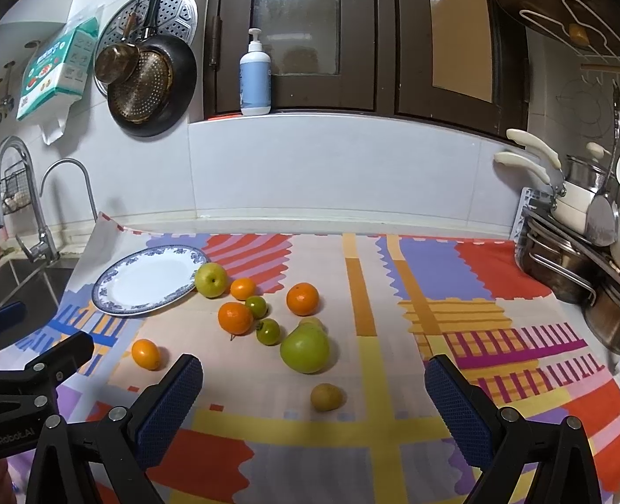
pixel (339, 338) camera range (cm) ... 29.7
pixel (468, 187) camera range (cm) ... 48.3
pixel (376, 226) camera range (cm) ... 52.3
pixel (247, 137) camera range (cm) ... 47.0
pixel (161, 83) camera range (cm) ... 37.6
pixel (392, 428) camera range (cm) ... 19.1
